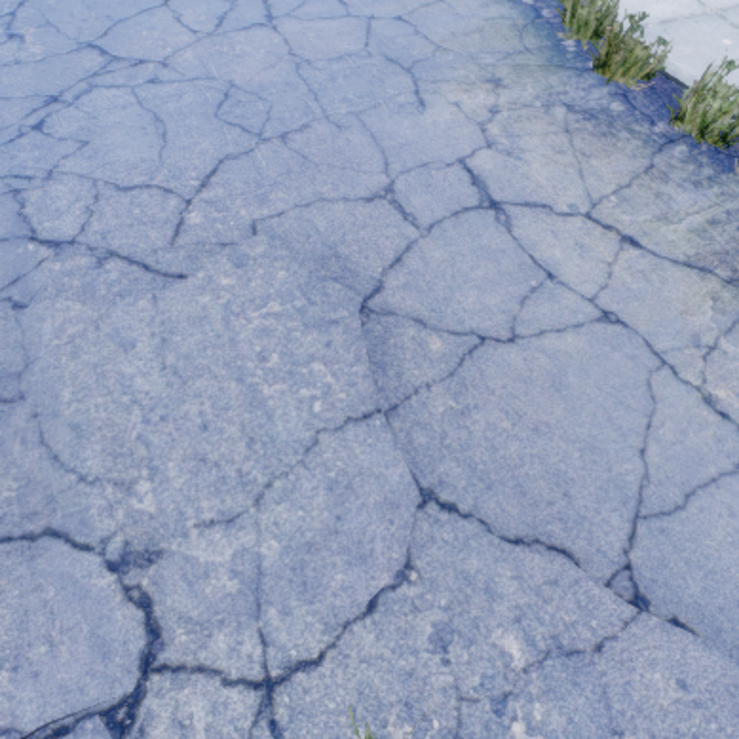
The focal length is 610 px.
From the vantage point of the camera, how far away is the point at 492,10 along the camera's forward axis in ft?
15.6

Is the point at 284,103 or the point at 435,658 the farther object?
the point at 284,103

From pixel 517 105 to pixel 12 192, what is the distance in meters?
3.26

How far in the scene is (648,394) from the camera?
305 centimetres

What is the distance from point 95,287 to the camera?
9.55 ft

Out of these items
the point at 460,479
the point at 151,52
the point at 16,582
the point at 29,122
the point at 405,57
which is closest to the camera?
the point at 16,582

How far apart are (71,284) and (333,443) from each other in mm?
1571

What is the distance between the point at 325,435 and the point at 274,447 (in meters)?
0.23

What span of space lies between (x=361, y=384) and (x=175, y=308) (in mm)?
966

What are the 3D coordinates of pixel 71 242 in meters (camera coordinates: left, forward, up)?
(1.61, 3.03, 0.68)

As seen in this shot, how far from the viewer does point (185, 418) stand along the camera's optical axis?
260 cm

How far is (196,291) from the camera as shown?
9.46ft

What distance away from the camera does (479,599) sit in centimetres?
244

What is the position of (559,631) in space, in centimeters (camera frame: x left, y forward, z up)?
(-66, 240, -93)

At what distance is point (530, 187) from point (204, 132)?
6.66ft

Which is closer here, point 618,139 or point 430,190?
point 430,190

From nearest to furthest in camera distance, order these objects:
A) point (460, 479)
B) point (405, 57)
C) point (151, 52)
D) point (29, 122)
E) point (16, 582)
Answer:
point (16, 582)
point (460, 479)
point (29, 122)
point (151, 52)
point (405, 57)

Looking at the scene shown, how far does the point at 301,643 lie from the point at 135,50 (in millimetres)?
3923

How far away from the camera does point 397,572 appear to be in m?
2.46

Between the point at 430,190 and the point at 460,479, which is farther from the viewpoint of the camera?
the point at 430,190

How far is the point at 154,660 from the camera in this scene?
7.10ft

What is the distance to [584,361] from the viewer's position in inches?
122

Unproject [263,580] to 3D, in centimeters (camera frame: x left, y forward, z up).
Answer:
(42, 236, -79)
